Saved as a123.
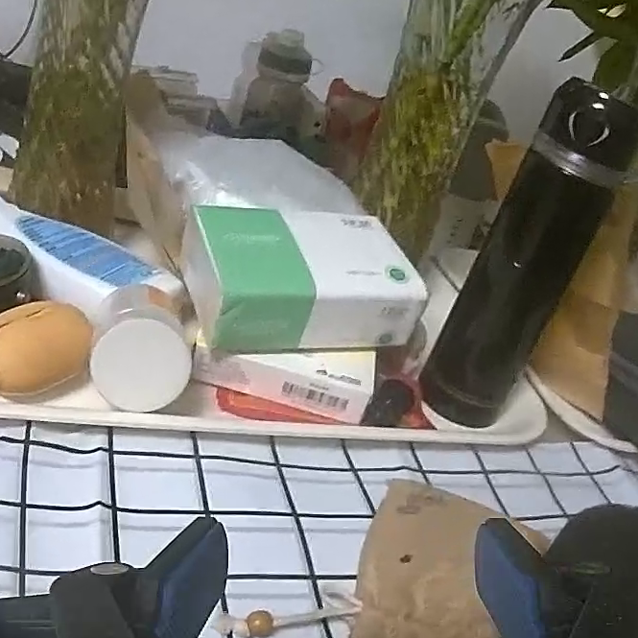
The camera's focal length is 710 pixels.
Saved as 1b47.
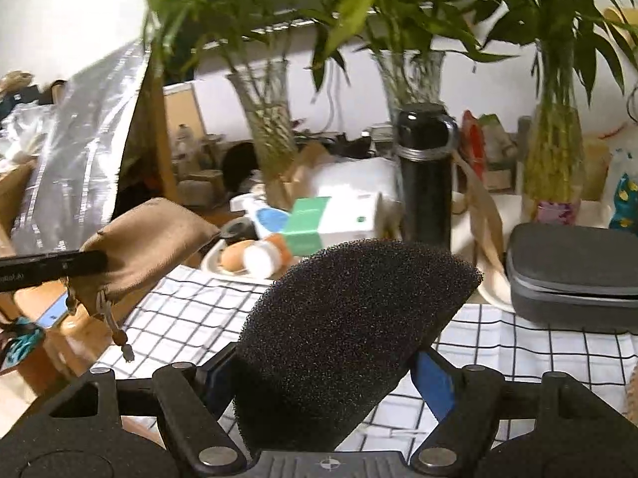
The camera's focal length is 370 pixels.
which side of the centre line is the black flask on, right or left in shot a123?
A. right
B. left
A.

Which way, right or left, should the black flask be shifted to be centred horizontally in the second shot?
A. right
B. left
B.

